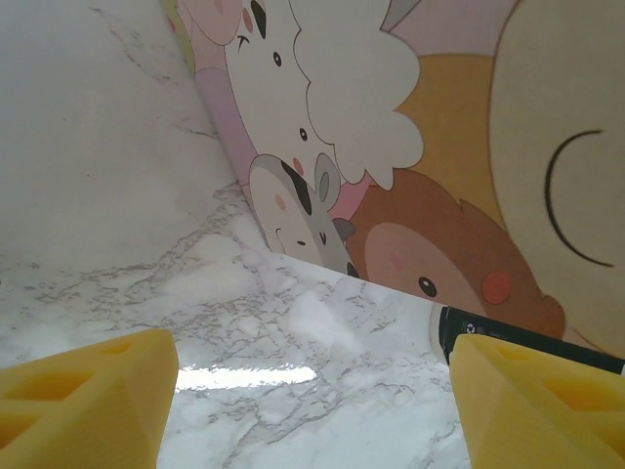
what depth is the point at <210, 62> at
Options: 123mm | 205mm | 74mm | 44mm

123mm

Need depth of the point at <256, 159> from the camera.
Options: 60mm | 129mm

129mm

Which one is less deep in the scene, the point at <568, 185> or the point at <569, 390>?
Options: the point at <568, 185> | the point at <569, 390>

the point at <568, 185>

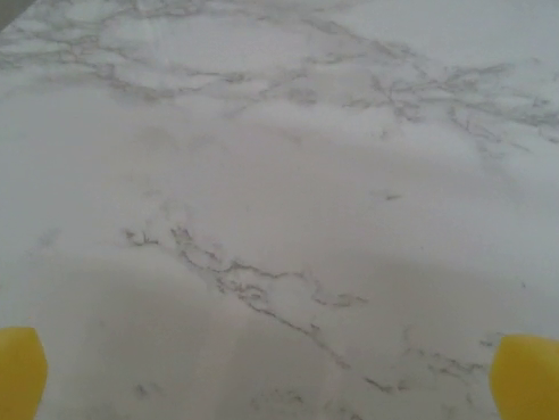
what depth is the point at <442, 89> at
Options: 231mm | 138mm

231mm

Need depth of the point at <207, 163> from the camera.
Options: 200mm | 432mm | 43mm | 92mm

200mm

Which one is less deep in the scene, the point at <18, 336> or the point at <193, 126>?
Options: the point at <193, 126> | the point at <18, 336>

the point at <18, 336>

